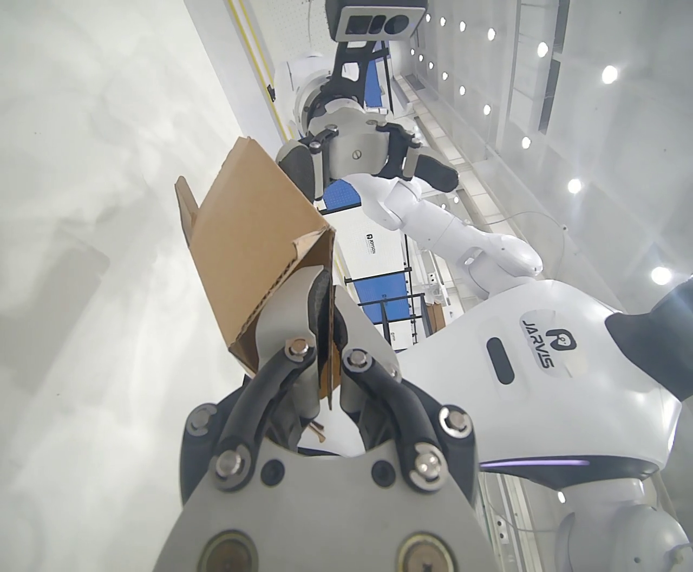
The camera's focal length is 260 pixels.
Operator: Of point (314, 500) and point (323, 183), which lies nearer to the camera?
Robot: point (314, 500)
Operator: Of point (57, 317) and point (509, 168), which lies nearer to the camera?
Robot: point (57, 317)
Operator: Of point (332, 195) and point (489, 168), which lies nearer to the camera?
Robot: point (332, 195)
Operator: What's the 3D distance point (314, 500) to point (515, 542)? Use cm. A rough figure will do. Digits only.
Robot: 604
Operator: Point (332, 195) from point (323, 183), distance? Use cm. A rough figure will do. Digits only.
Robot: 336
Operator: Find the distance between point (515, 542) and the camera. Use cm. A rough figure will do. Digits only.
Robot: 365
